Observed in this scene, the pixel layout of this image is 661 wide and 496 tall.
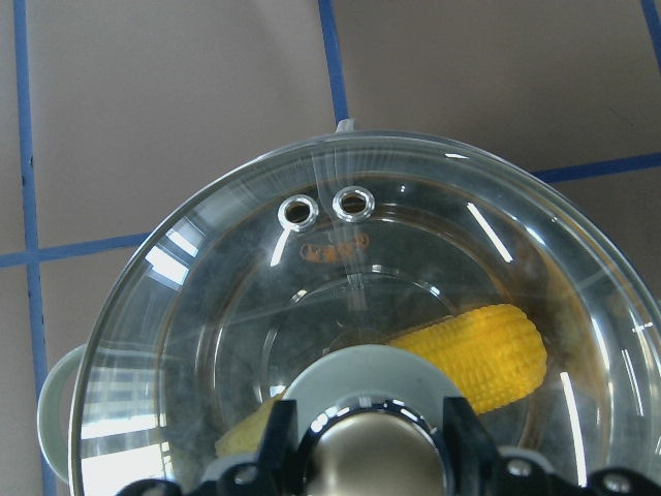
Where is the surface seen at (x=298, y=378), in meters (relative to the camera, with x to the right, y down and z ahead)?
(-0.012, 0.044, 0.156)

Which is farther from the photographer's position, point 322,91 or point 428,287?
point 322,91

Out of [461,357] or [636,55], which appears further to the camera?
[636,55]

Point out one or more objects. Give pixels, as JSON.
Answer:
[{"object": "clear glass lid", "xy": [414, 269]}]

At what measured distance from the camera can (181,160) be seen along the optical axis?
35.8 centimetres

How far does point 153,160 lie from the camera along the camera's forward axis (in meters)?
0.360

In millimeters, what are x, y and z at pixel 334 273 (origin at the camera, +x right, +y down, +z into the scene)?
(-1, 15, 259)

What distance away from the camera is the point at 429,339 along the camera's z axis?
0.246 m

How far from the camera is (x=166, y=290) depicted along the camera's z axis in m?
0.224

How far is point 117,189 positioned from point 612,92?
373 millimetres

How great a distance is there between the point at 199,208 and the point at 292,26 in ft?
0.701

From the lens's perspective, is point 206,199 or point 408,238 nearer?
point 206,199

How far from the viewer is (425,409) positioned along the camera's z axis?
0.147 m

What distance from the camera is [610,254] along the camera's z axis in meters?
0.198

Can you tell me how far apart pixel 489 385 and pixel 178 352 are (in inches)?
6.04

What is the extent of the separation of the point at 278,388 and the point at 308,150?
0.135m

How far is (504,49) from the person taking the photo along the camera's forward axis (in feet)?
1.163

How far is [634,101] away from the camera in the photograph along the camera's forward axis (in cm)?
34.5
